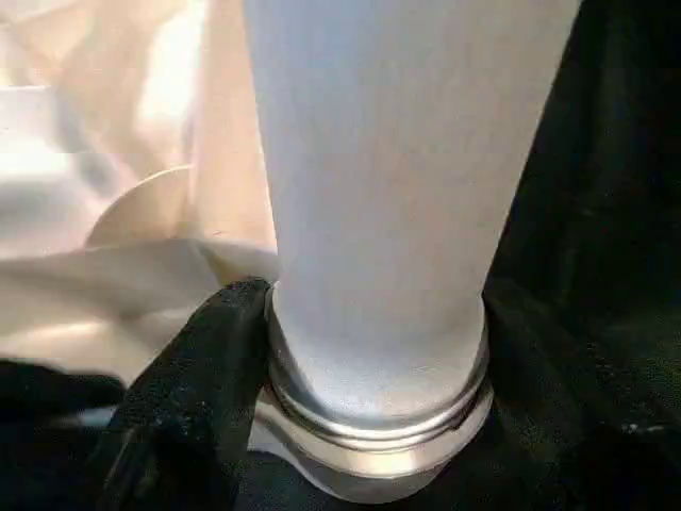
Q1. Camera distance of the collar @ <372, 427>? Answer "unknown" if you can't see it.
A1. 79 mm.

